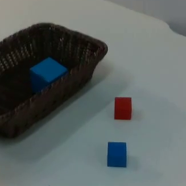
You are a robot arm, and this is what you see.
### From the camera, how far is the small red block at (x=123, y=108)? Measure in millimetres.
590 mm

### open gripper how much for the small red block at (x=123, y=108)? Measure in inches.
1.1 in

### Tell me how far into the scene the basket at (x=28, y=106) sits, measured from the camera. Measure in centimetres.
53.7 cm

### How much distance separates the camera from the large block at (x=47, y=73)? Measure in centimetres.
60.6 cm

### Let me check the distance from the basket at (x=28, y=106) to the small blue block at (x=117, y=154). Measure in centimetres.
15.5 cm

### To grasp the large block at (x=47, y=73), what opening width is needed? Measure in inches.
2.5 in

